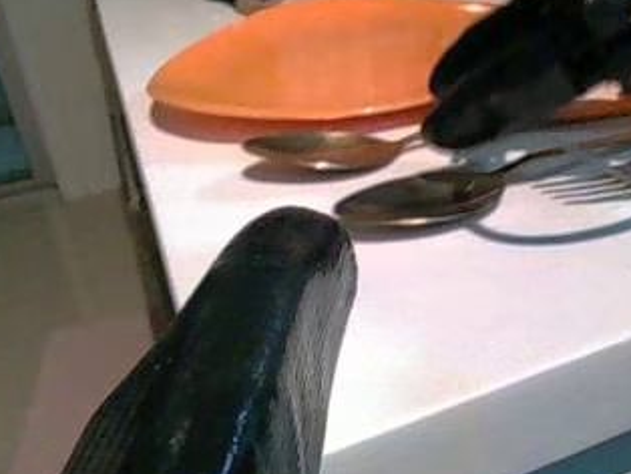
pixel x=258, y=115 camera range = 38.7 centimetres
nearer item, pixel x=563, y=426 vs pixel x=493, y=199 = Pixel x=563, y=426
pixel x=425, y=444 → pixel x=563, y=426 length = 4.6 centimetres
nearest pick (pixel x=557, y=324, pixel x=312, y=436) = Pixel x=312, y=436
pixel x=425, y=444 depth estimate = 22.6 centimetres
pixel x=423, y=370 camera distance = 23.7 centimetres
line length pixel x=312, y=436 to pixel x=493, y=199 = 23.6 centimetres
